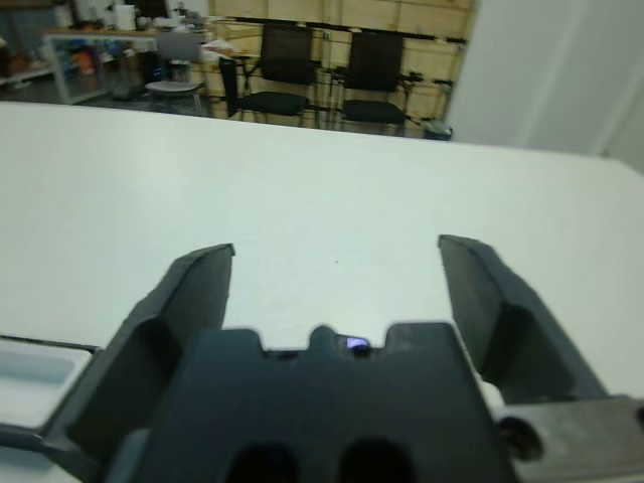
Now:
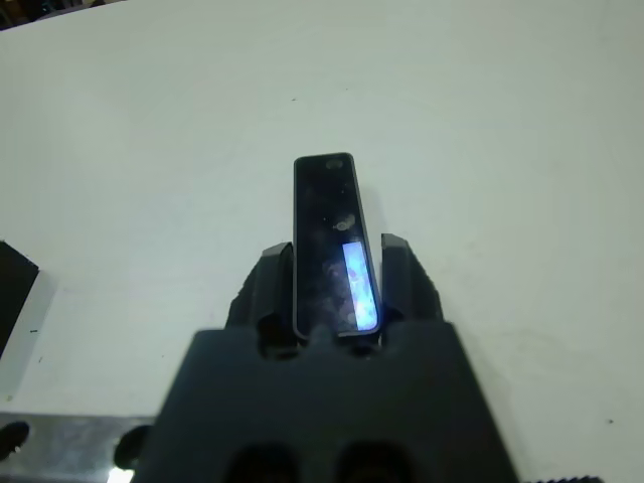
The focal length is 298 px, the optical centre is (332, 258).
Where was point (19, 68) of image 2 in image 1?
[135, 162]
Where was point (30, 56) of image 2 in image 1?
[146, 153]
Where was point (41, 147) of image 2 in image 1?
[140, 249]
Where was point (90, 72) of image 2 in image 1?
[191, 189]
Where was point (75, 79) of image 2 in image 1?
[179, 192]
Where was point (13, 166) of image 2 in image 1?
[114, 259]
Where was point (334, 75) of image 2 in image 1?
[372, 248]
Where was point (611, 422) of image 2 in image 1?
out of view
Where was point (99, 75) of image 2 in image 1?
[197, 195]
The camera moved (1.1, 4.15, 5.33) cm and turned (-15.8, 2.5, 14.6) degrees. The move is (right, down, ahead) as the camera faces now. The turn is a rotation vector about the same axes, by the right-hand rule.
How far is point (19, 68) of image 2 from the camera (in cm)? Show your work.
In image 1: (135, 162)
Lens distortion: too large to triangulate
Depth ~ 29.5 cm
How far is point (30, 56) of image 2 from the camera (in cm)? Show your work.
In image 1: (146, 153)
Lens distortion: too large to triangulate
Depth ~ 31.4 cm
